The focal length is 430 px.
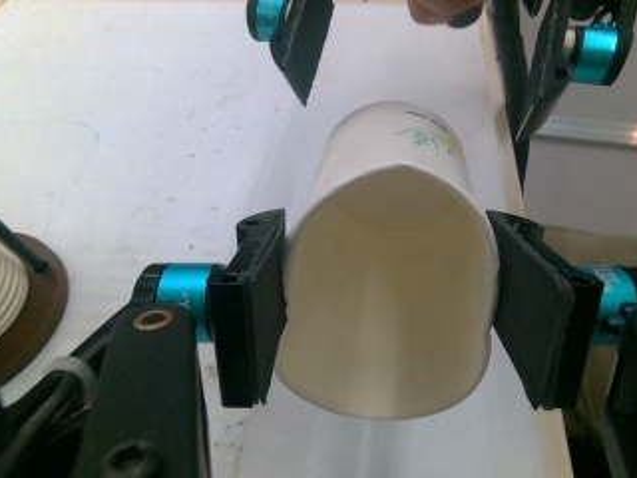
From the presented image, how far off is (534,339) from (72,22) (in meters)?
0.533

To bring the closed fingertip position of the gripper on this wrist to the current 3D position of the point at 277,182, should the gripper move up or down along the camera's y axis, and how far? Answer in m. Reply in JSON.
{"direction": "up", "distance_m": 0.047}

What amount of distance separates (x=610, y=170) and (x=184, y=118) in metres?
1.174

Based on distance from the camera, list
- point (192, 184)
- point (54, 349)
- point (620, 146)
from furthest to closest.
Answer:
point (620, 146)
point (192, 184)
point (54, 349)

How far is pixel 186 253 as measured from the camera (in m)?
0.274

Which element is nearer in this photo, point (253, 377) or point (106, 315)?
point (253, 377)

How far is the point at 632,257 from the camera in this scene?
329 millimetres

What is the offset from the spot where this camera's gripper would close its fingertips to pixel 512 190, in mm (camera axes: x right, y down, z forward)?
(113, -40, 168)

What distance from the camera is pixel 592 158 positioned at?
3.731ft

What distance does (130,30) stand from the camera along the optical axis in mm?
437

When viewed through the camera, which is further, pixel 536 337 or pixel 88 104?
pixel 88 104

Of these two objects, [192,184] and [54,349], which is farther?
[192,184]

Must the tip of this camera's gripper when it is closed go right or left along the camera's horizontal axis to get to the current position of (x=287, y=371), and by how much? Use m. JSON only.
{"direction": "left", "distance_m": 0.024}

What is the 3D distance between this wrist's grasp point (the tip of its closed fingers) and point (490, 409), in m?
0.136

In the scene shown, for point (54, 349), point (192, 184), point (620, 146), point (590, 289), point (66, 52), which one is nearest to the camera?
point (590, 289)

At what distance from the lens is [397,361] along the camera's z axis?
10.8cm

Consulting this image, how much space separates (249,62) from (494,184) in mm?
240

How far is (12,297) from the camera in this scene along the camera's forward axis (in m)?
0.243

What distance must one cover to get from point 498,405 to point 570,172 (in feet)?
3.667

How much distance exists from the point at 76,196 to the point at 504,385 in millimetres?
298

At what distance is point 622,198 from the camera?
105.4 cm

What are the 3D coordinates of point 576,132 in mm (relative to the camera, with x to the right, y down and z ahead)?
(744, -308, 1194)

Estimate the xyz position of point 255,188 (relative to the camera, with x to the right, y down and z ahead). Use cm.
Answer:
(-4.3, -3.5, 30.1)

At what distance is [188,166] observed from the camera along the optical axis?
31.9 cm

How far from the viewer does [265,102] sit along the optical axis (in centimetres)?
35.5

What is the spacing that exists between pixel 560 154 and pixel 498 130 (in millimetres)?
1011

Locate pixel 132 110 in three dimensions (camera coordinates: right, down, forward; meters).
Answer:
(-0.152, -0.105, 0.363)
